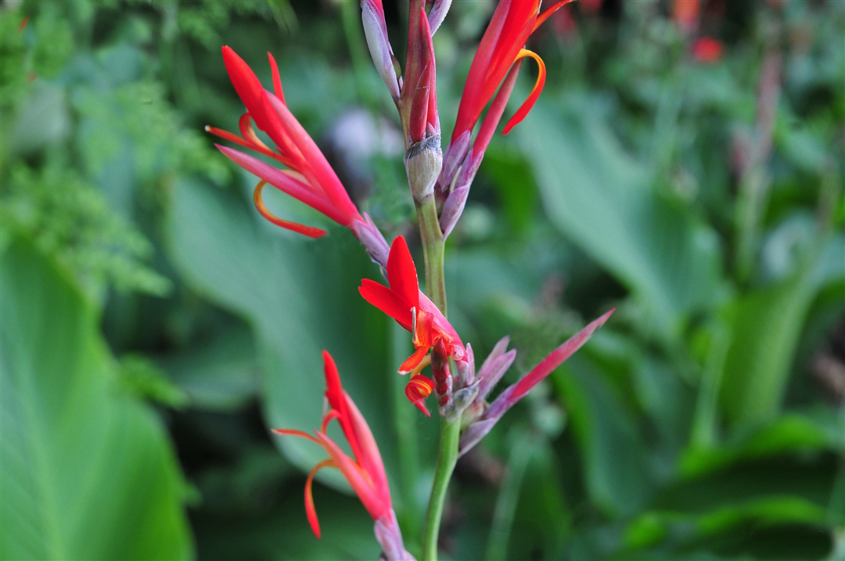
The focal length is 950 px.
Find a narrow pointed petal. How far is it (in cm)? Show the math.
Location: (527, 384)
Opposite edges: (458, 447), (613, 308)
Span in the image = sqrt((613 - 458)^2 + (447 - 308)^2) = 208 px
Actual span ≈ 4.9 cm
Depth = focal length * actual span / span in the image = 950 * 4.9 / 208 = 22.4 cm
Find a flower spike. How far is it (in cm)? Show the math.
Location: (289, 155)
Opposite edges: (224, 46), (382, 266)
Span in the image = sqrt((382 - 224)^2 + (266 - 46)^2) = 271 px
Actual span ≈ 6.3 cm
Depth = focal length * actual span / span in the image = 950 * 6.3 / 271 = 22.1 cm
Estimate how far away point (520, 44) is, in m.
0.21
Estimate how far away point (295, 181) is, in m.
0.23
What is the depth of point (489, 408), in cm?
22.4
